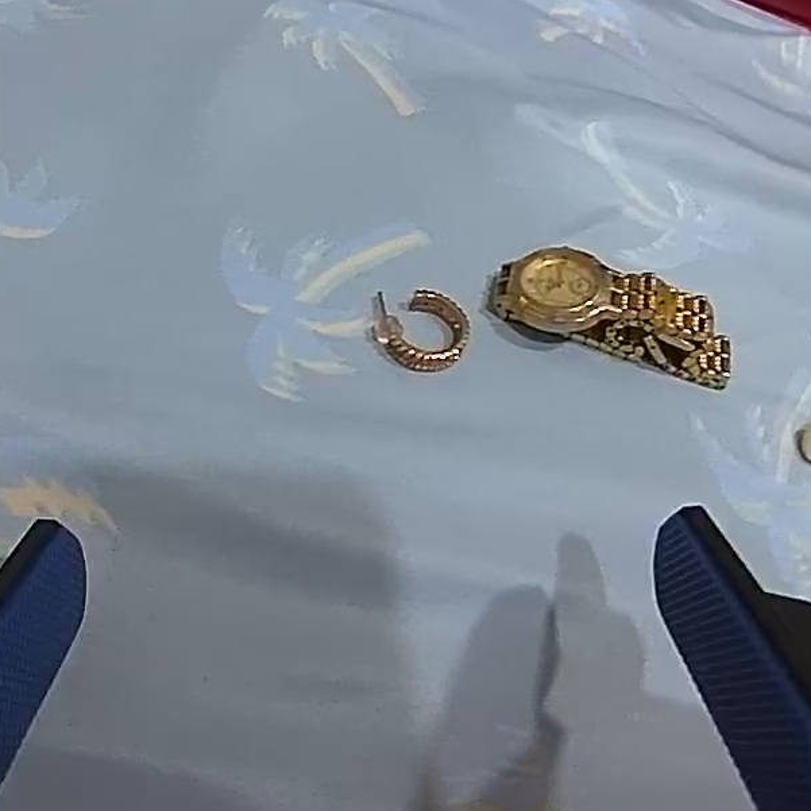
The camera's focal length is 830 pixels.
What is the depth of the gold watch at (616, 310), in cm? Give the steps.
Real size: about 1.7 cm
Edges: (604, 352), (628, 273)
Size in the image = sqrt((628 - 604)^2 + (352 - 273)^2) = 83 px
Distance = focal length * real size / size in the image = 830 * 1.7 / 83 = 17.0 cm
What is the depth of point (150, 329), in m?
0.16
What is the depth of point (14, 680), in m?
0.09
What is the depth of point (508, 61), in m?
0.23
